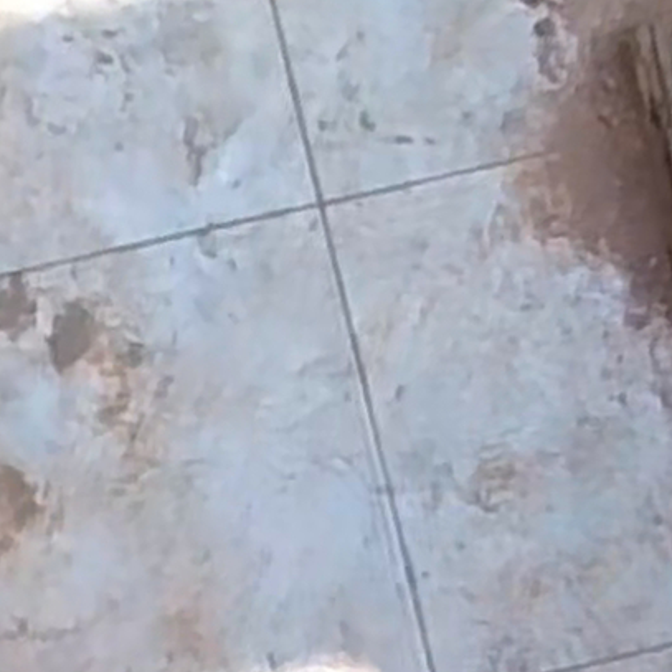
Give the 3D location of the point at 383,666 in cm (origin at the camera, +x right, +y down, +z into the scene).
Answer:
(3.7, 25.4, 97.3)

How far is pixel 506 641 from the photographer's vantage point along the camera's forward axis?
3.198 ft

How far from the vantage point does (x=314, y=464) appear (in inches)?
39.23

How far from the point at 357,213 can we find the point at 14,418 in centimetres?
30.9

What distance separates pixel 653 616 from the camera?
97.3cm

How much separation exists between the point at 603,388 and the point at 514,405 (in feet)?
0.229

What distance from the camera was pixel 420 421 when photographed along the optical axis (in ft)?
3.268

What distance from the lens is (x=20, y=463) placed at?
0.993m

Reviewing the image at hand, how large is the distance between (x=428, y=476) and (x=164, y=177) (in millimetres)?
309

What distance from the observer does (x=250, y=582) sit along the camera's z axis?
986 millimetres

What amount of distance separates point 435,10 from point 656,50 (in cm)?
17.2

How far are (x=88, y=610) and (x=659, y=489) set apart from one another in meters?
0.449

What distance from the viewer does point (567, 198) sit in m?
1.010

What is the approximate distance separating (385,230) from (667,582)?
0.346 metres

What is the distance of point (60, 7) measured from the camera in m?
1.032

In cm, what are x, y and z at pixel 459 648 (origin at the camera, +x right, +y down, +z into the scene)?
(9.5, 24.0, 97.2)

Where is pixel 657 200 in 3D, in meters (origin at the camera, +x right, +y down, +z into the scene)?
(0.243, -0.101, 0.988)

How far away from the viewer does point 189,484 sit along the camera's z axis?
993 mm
